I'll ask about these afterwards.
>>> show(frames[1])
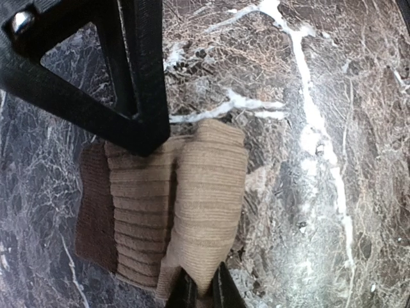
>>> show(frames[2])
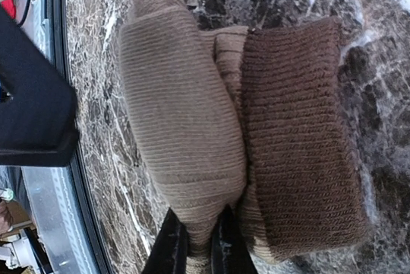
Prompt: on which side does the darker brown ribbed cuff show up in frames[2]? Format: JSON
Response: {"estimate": "right"}

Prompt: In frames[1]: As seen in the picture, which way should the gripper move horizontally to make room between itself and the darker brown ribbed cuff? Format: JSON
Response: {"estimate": "right"}

